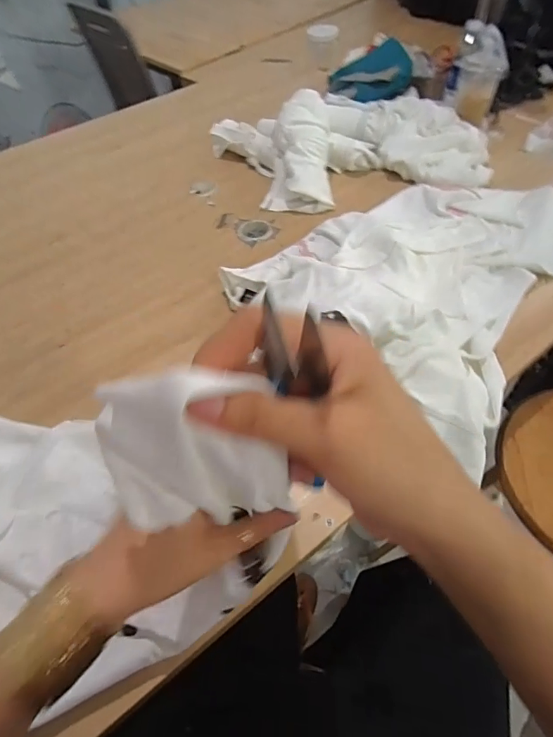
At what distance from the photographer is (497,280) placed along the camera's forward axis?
0.675 meters

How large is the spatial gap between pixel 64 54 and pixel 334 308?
2.453 meters

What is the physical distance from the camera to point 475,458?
0.522 m

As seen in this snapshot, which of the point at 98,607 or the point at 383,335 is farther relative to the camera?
the point at 383,335

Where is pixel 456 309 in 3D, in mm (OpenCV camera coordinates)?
(260, -86, 626)

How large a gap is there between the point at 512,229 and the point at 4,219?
98.1 cm

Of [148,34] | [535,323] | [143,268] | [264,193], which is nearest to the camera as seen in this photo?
[535,323]

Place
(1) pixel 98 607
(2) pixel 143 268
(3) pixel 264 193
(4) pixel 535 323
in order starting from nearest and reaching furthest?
(1) pixel 98 607, (4) pixel 535 323, (2) pixel 143 268, (3) pixel 264 193

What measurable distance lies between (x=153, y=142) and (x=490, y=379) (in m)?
0.928

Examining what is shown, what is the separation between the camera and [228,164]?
3.105 ft

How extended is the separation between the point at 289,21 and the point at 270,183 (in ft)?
3.684

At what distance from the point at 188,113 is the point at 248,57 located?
1.381 feet

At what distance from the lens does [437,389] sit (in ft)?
1.724

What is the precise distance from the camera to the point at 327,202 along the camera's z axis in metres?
0.828

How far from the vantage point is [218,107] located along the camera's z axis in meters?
1.139

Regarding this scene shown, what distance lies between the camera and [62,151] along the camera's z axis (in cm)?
100.1

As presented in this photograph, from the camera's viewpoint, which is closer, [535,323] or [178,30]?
[535,323]

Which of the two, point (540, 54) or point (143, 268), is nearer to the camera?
point (143, 268)

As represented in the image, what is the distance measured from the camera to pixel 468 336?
1.962 ft

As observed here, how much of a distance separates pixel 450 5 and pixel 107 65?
133.2 centimetres

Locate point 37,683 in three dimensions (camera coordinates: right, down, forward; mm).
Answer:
(-131, 172, 244)

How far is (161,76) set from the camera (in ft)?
4.793

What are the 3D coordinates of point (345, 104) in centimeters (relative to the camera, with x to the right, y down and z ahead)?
(15.3, -58.9, 94.4)
